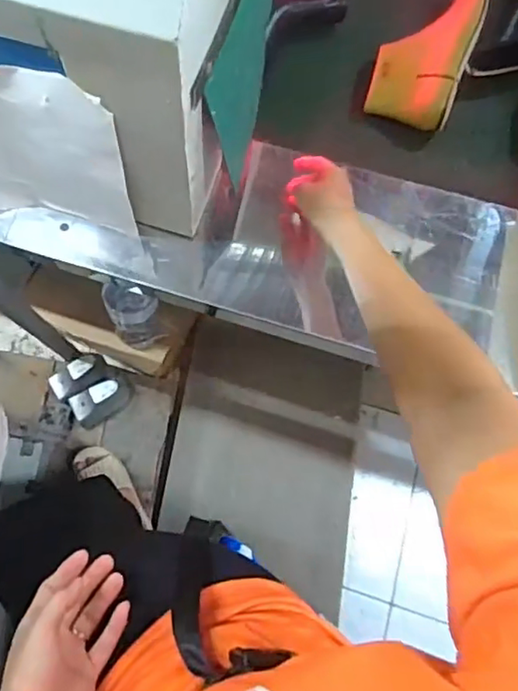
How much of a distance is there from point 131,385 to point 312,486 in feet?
1.518

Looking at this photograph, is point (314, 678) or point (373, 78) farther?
point (373, 78)

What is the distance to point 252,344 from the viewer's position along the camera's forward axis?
4.520 feet

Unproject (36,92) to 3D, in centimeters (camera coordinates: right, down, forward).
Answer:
(-19.2, -21.9, 46.0)

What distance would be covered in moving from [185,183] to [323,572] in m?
1.027

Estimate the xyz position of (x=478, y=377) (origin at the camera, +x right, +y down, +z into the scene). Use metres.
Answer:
(0.154, 0.019, 0.440)

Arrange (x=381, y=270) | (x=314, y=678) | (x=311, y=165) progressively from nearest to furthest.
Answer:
(x=314, y=678), (x=381, y=270), (x=311, y=165)

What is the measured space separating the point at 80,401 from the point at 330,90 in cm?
81.7

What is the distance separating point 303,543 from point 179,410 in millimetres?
391

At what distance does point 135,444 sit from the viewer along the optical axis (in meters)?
1.264

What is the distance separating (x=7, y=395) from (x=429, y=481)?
1105 mm

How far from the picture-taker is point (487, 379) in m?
0.438

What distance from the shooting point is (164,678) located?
463 mm

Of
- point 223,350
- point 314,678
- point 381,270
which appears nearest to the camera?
point 314,678

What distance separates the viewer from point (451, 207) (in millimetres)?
740

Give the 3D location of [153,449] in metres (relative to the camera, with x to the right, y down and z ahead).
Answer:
(-0.233, 0.216, 1.273)

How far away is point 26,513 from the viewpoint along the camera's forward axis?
1017 millimetres

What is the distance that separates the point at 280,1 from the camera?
0.751m

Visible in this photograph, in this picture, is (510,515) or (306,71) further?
(306,71)

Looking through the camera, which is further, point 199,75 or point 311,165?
point 311,165

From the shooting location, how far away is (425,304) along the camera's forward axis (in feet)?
1.641

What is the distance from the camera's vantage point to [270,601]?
0.535m

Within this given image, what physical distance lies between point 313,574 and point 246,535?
0.158 m
